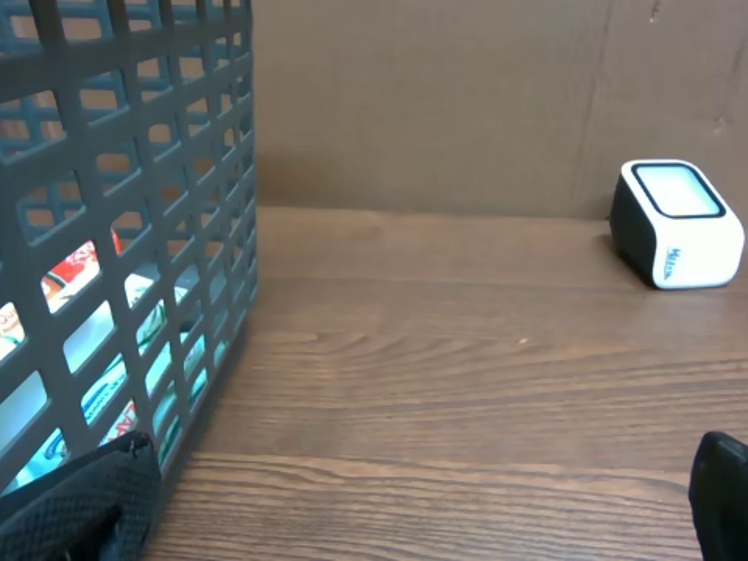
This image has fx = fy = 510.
Query: need to line up on the grey basket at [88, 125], how much each way
I need it in cm. Reply in plain English.
Result: Just 9.9 cm left and 4.8 cm up.
Query: Would the grey basket remain out ahead of the end effector after it moves 6 cm forward?
Result: Yes.
